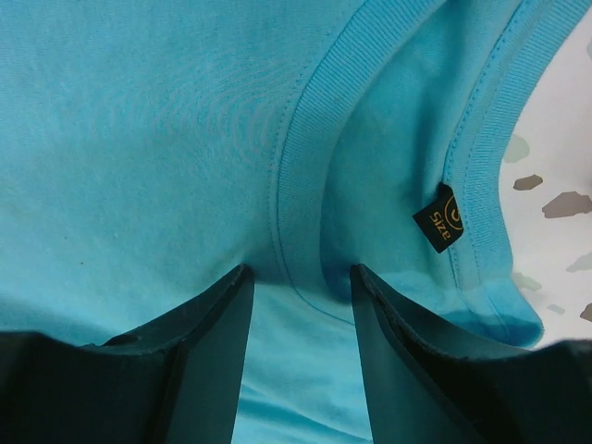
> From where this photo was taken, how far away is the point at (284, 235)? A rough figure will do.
0.14 m
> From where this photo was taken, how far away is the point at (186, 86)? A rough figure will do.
0.11 m
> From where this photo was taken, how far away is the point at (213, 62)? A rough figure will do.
0.11 m
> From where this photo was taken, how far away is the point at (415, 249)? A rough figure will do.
0.14 m
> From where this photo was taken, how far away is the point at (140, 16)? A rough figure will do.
0.10 m
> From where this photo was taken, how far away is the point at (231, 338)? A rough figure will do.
0.11 m
